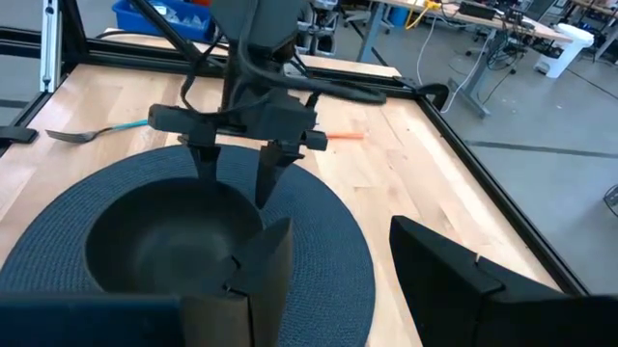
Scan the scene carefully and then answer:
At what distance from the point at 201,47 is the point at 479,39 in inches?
199.46

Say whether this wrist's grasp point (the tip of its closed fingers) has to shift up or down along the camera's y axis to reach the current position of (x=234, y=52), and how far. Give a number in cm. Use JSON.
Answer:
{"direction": "up", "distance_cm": 13.4}

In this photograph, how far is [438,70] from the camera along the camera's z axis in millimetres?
3320

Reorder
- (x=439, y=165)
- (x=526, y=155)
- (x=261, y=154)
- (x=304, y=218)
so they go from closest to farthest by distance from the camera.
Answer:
1. (x=261, y=154)
2. (x=304, y=218)
3. (x=439, y=165)
4. (x=526, y=155)

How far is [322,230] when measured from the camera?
0.409m

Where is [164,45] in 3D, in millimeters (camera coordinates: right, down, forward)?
(-314, -282, 673)

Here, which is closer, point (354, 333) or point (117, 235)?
point (117, 235)

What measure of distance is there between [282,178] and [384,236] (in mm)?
167

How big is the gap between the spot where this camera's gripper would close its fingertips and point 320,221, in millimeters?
314

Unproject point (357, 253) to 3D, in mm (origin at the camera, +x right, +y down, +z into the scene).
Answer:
(61, 97, 394)

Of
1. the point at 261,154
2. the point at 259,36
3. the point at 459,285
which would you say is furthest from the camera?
the point at 261,154

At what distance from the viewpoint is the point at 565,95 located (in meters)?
3.648

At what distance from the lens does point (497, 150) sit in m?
2.436

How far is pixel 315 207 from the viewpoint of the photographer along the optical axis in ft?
1.432

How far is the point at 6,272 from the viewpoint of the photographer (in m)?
0.292

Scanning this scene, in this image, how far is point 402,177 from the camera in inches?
20.89

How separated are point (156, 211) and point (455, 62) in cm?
405.6

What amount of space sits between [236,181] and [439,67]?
138.24 inches

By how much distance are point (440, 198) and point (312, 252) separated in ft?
0.838

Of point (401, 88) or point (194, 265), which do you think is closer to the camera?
point (194, 265)

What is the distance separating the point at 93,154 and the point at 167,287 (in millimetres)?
244

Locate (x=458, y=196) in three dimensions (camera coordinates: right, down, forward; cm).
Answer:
(24.9, 3.4, 52.3)

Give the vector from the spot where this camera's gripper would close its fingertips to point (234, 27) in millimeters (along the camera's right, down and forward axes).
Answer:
(-64, -125, 113)

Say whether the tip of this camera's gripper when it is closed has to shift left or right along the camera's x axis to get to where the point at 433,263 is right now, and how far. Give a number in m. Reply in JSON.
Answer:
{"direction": "right", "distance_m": 0.019}

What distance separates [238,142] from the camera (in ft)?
1.671

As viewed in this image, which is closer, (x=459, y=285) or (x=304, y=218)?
(x=459, y=285)

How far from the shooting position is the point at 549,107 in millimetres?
3294
